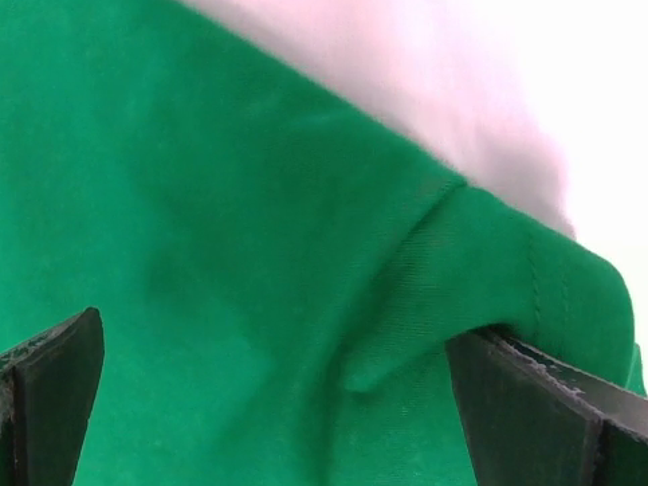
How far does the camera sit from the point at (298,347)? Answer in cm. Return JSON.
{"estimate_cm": 15.2}
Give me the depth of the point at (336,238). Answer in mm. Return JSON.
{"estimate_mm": 142}
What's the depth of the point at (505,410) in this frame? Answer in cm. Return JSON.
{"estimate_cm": 11.5}
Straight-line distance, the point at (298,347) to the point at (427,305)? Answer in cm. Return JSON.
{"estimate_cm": 3.7}
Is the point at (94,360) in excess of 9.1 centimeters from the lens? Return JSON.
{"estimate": true}
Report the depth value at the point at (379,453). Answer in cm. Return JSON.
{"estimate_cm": 15.2}
